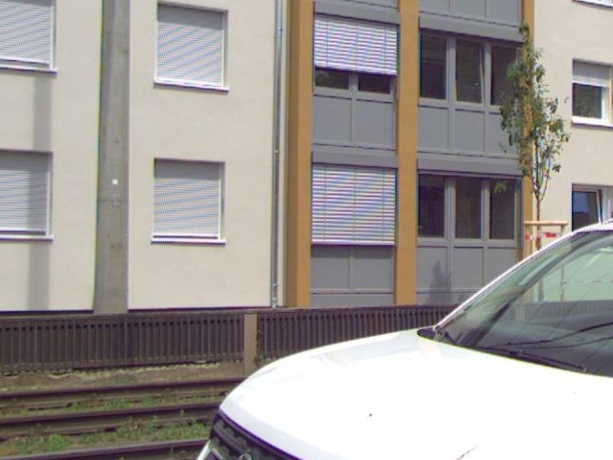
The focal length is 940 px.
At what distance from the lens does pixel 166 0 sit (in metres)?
16.9

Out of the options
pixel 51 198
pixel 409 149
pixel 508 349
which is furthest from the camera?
pixel 409 149

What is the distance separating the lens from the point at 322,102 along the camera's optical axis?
1745 centimetres

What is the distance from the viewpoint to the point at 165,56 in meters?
16.9

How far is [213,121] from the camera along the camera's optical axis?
1707 cm

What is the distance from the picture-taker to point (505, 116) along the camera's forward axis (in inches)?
649

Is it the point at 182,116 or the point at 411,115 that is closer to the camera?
the point at 182,116

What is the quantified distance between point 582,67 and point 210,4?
28.6ft

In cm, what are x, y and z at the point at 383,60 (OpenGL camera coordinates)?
(151, 312, -1788)

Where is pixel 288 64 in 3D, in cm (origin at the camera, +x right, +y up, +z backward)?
(-31, 292, -1732)

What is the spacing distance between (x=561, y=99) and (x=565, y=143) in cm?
92

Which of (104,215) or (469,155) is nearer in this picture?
(104,215)

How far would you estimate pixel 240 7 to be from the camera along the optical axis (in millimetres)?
17342

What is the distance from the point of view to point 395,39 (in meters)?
18.0

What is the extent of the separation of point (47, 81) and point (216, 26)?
3174mm

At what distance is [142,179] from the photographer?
54.3 ft

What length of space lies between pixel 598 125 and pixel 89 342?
45.5ft

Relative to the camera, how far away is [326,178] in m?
17.4

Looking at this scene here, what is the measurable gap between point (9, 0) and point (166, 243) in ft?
15.1

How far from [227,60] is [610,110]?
9.13 metres

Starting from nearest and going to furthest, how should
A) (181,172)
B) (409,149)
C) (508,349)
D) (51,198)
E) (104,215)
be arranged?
1. (508,349)
2. (104,215)
3. (51,198)
4. (181,172)
5. (409,149)

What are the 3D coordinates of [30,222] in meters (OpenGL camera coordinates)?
(-4.52, 0.11, -15.98)

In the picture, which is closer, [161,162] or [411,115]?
[161,162]
